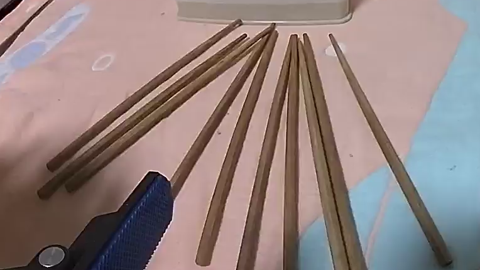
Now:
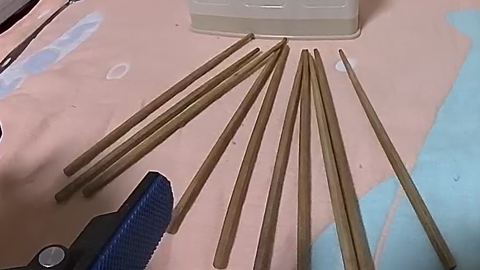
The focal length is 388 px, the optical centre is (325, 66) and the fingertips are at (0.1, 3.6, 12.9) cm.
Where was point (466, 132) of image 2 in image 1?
[461, 121]
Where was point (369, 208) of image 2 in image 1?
[359, 201]
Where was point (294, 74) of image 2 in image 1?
[282, 60]
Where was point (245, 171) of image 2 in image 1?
[229, 162]
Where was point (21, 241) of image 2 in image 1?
[10, 238]
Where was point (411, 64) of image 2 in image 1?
[404, 48]
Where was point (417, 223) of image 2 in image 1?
[411, 215]
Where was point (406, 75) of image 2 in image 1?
[399, 60]
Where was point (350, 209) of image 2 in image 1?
[339, 202]
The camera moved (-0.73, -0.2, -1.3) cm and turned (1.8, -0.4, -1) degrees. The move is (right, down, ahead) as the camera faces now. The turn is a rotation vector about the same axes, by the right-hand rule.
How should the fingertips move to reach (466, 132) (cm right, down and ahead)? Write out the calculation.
Match in image 1: (461, 121)
Lens distortion: small
Corrected for the turn = (461, 121) rotated by (-1.8, 0.4, 1) degrees = (464, 136)
Shift in y = 136 - 132 = 4 px, too small to triangulate
Depth by eye ≈ 29.1 cm
Right of the camera ≈ 11.2 cm
Down from the camera ≈ 5.2 cm
Offset = (right, down, depth) - fingertips = (11.2, 5.2, 29.1) - (0.1, 3.6, 12.9) = (11.1, 1.6, 16.2) cm
If I closed now, would that point be between the fingertips? no
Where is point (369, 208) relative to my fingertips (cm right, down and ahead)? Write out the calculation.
Match in image 1: (359, 201)
Lens distortion: small
Corrected for the turn = (359, 201) rotated by (-1.8, 0.4, 1) degrees = (360, 216)
Shift in x = 360 - 369 = -9 px, too small to triangulate
Depth by eye ≈ 23.8 cm
Right of the camera ≈ 2.8 cm
Down from the camera ≈ 9.2 cm
Offset = (right, down, depth) - fingertips = (2.8, 9.2, 23.8) - (0.1, 3.6, 12.9) = (2.7, 5.6, 10.9) cm
If I closed now, would that point be between the fingertips? no
